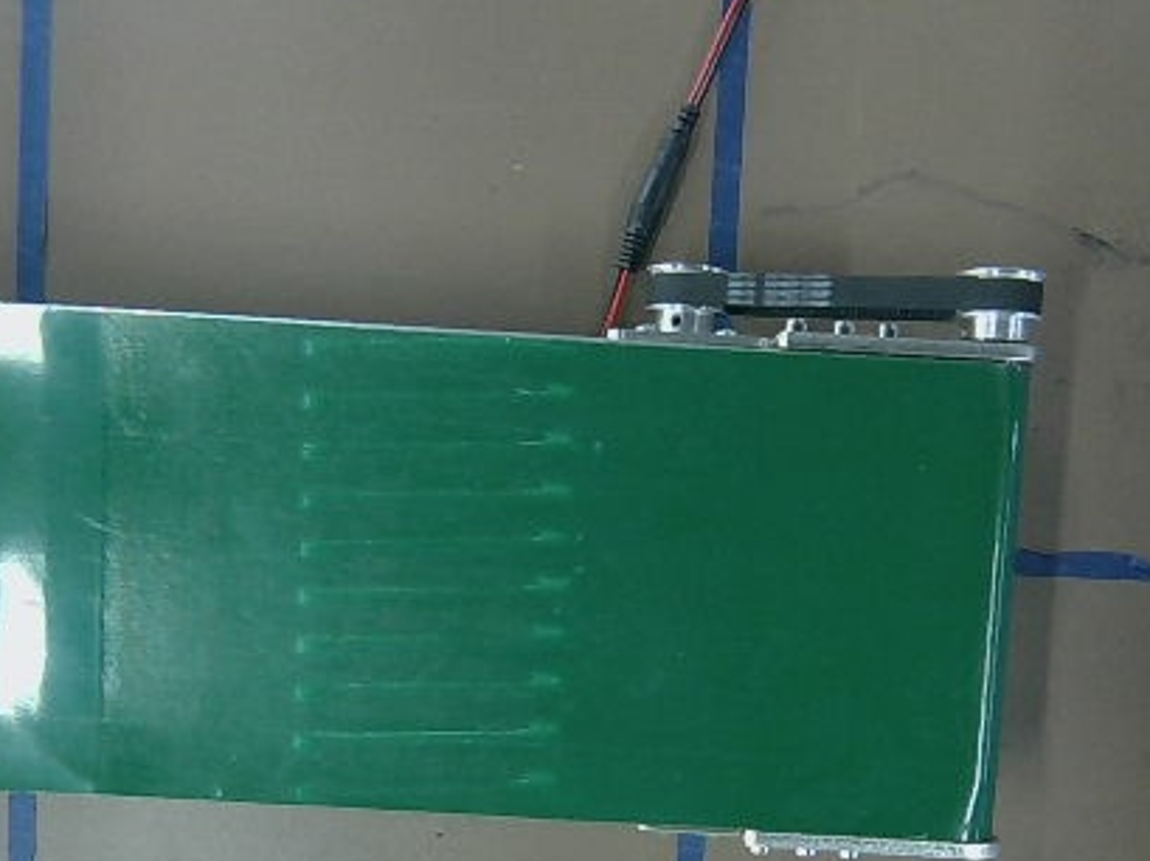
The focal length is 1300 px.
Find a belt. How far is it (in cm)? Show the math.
Location: (541, 581)
Edges: (338, 807), (363, 326)
Span in the image = √((363 − 338)² + (807 − 326)²) = 482 px
Real span ≈ 14.8 cm
Distance = focal length × real span ÷ span in the image = 1300 × 14.8 ÷ 482 = 39.9 cm
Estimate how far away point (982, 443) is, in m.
0.400
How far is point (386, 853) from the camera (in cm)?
48.1
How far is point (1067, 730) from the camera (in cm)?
48.2
